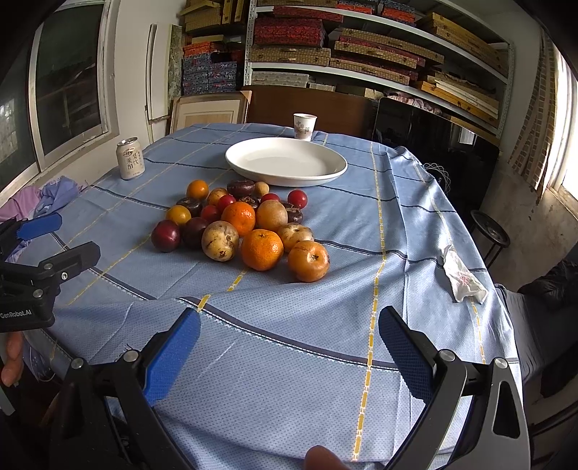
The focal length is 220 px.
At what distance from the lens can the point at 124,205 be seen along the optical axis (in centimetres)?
33.0

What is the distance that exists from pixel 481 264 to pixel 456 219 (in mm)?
124

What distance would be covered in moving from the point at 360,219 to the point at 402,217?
7.9cm

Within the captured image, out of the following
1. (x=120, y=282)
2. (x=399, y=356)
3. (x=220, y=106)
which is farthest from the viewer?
(x=220, y=106)

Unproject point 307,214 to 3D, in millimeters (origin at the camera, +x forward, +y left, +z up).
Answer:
(344, -27, 49)

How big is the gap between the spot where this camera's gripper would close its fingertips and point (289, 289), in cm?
8.9

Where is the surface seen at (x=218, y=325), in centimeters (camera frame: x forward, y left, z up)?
(17.7, 6.2, -6.8)

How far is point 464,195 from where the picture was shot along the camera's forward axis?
121.7 centimetres

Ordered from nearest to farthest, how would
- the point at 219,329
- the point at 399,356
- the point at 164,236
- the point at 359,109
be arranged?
the point at 399,356 → the point at 219,329 → the point at 164,236 → the point at 359,109

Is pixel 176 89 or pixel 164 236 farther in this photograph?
pixel 176 89

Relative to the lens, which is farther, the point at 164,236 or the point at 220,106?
the point at 220,106

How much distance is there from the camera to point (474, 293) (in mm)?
222

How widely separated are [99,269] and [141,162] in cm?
32.6

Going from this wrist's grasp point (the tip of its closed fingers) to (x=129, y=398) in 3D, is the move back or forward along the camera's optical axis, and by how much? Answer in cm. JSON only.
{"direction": "back", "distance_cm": 8.9}

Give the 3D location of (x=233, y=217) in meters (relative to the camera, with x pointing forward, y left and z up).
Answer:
(0.267, 0.070, 0.036)

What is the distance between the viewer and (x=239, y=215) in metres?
0.269

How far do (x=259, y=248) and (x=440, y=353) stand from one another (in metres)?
0.195

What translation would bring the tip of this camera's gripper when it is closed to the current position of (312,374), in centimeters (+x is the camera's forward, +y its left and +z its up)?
(3.1, -1.7, -6.8)

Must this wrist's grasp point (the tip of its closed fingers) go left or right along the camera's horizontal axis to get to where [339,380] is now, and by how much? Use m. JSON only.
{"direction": "right", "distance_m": 0.040}

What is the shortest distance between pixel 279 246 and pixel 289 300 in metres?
0.062

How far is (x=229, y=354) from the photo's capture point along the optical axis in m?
0.159

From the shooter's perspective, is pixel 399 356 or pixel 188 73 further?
pixel 188 73

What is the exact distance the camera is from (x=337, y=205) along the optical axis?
1.231ft

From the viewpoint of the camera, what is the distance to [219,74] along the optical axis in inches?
49.84

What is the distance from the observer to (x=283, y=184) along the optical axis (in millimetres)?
374

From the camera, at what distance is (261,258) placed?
232 mm

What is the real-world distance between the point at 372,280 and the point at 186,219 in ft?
0.822
